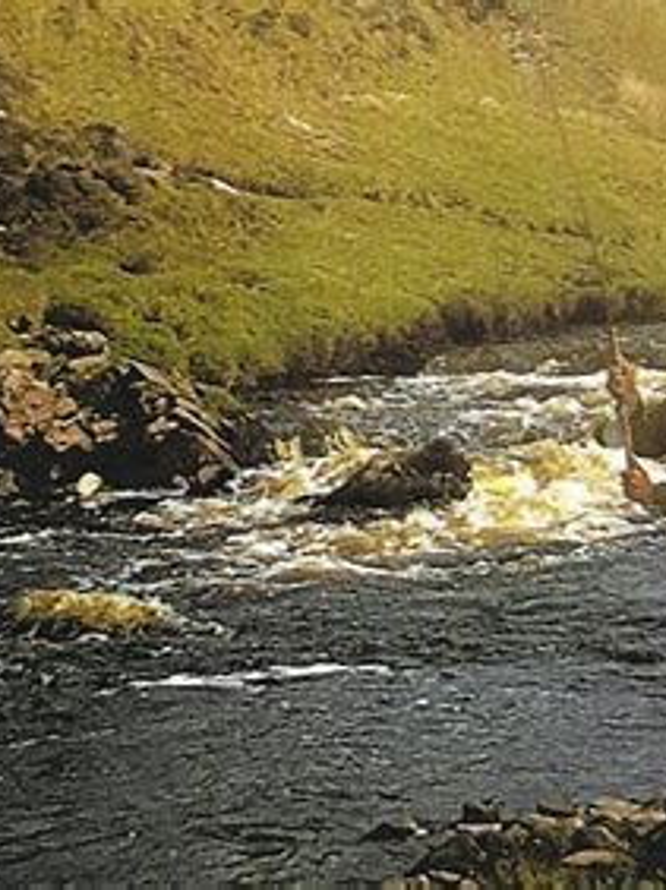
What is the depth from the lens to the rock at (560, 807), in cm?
1501.2
